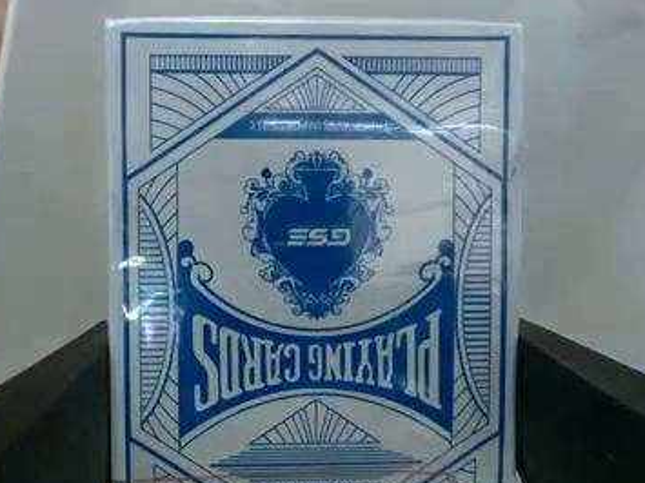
the move, not forward, that aims the claw at the card pack (centimeters)? Answer: left by 0.2, then up by 1.9
